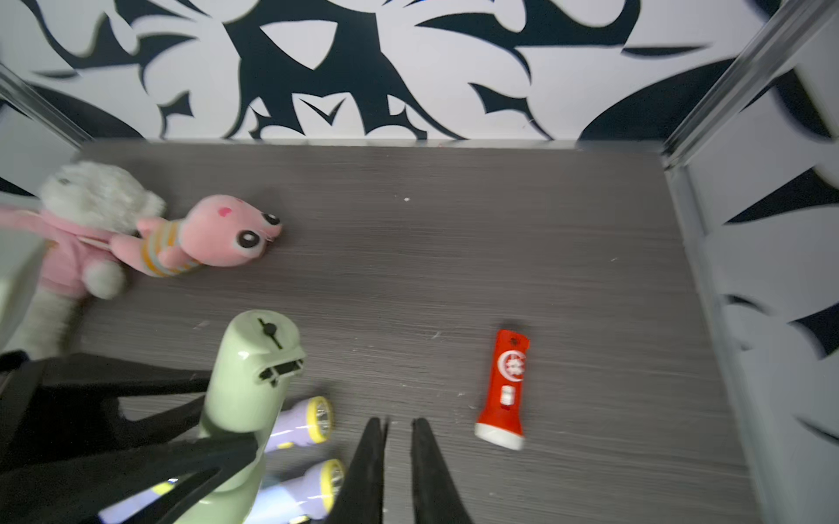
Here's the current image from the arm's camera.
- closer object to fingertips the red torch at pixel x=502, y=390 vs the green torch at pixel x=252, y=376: The green torch
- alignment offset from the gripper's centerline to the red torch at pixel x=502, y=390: Right by 105 mm / down by 167 mm
